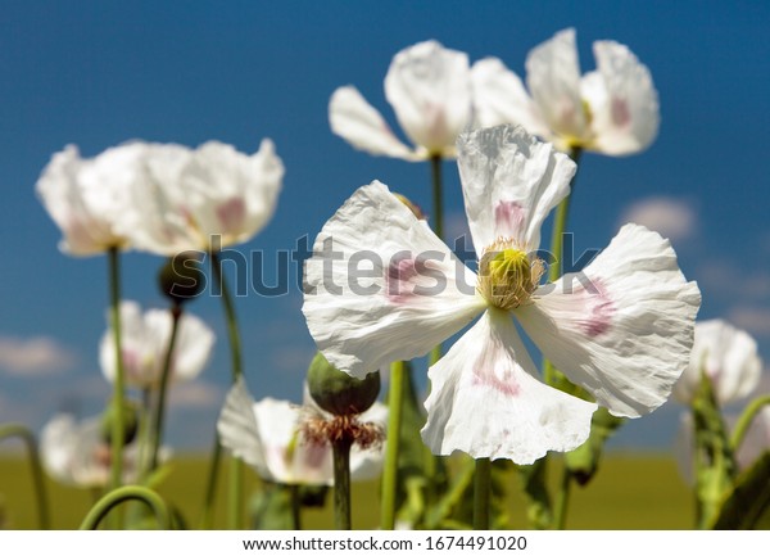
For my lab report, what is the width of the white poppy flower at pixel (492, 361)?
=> Approximately 10.6 centimetres.
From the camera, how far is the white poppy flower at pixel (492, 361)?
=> Approximately 39.1 centimetres.
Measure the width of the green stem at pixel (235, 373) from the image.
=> Approximately 0.5 centimetres.
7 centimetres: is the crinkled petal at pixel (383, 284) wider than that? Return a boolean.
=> False
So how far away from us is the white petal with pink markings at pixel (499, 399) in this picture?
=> Approximately 38.3 centimetres.
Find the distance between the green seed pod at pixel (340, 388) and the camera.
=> Approximately 42.0 centimetres.
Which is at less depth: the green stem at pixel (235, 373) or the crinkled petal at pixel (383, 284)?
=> The crinkled petal.
